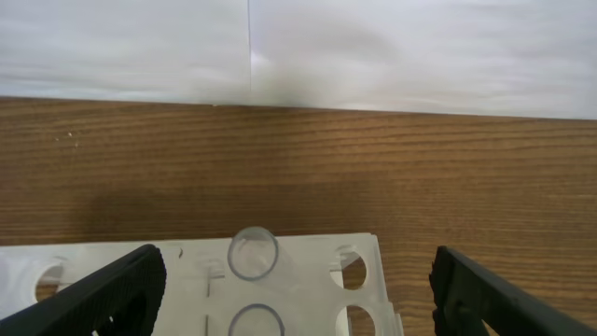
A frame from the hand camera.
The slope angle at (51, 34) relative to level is 90°.
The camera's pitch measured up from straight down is 29°.
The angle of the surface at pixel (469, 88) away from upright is 2°.
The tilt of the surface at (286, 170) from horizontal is 0°.
